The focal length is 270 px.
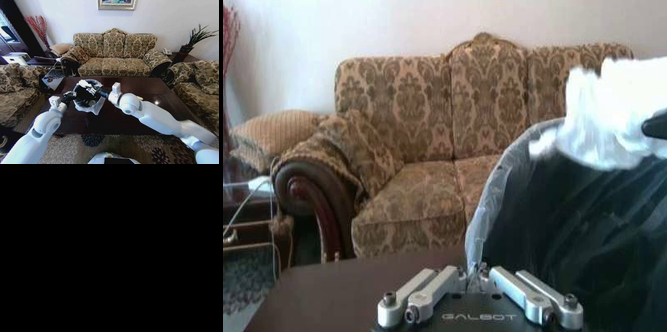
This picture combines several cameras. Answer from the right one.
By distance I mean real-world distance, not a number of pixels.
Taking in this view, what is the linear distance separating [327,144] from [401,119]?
52.7cm

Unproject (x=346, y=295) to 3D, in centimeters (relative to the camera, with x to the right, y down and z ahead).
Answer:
(-27.4, 27.1, 75.0)

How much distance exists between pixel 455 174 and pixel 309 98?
124.2 centimetres

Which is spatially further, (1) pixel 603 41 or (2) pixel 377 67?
(1) pixel 603 41

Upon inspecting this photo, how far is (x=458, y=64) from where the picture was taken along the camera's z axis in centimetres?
182.9

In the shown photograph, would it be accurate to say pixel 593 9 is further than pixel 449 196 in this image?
Yes

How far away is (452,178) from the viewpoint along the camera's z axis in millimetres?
1542

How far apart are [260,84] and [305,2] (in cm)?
56.2

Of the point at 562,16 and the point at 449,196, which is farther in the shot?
the point at 562,16

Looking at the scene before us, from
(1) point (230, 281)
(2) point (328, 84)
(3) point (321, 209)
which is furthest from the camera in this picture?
(2) point (328, 84)

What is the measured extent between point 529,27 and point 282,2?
1782 millimetres

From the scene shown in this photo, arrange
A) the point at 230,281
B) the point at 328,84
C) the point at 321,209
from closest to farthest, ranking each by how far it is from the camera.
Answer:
1. the point at 321,209
2. the point at 230,281
3. the point at 328,84

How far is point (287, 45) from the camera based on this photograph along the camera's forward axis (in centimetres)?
198.1

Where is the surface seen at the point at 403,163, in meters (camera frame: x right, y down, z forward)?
(-0.271, -0.011, 1.793)

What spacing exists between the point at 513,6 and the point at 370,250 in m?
1.66

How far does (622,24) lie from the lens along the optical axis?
2.09m

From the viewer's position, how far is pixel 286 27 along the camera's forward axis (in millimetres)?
1956

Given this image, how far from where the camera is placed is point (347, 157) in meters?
1.39

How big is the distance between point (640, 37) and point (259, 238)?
283.5 cm

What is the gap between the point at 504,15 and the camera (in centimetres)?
203.0

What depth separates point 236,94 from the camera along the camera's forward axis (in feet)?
6.66

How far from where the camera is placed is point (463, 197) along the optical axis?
1.36 meters

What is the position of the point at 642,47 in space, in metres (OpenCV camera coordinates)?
(1.602, -0.726, 2.127)
